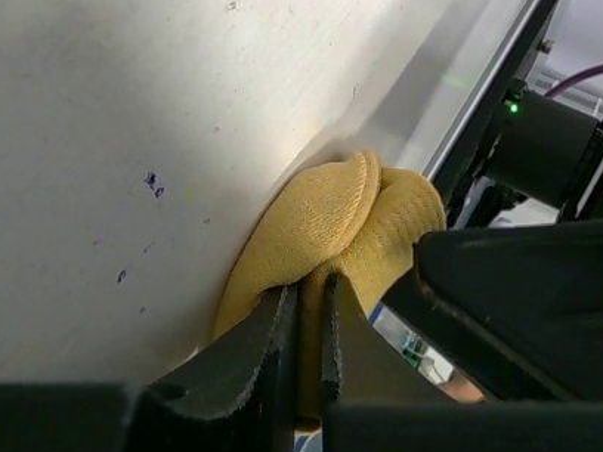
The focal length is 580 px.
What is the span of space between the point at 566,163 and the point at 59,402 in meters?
0.35

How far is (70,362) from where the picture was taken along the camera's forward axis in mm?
94

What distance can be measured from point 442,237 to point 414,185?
21mm

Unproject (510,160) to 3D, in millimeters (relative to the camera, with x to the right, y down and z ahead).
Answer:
(130, -41, 351)

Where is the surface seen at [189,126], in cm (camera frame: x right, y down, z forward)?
(-1.7, -1.6, 9.2)

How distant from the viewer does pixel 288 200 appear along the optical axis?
0.14 meters

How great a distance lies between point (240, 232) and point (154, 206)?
0.121 ft

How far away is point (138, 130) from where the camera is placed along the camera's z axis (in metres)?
0.08

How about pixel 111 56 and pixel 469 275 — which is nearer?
pixel 111 56

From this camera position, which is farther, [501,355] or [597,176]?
[597,176]

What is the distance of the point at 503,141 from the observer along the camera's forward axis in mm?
349

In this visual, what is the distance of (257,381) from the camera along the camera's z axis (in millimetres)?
80

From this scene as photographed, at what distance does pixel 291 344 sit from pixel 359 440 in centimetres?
6.4

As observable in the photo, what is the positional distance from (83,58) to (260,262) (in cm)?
7.3

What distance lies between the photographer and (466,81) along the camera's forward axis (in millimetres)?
290

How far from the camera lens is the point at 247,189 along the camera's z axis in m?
0.12

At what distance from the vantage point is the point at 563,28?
2.067 feet

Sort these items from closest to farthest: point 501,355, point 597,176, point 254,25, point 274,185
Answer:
point 254,25 < point 274,185 < point 501,355 < point 597,176

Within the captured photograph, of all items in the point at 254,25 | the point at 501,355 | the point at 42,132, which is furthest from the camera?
the point at 501,355

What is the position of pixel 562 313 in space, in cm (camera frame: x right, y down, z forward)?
(6.4, 2.2, 13.9)

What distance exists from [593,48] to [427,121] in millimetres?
494

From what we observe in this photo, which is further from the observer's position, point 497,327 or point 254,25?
point 497,327

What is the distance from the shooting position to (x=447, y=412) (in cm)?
3.3
